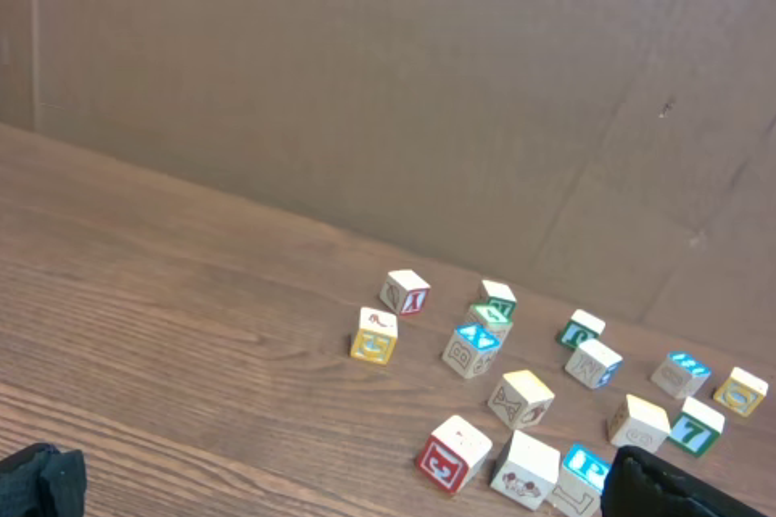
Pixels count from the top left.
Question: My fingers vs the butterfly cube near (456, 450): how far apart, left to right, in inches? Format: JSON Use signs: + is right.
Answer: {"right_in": 3.1}

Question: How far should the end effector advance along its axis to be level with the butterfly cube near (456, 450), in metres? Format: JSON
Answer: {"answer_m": 0.165}

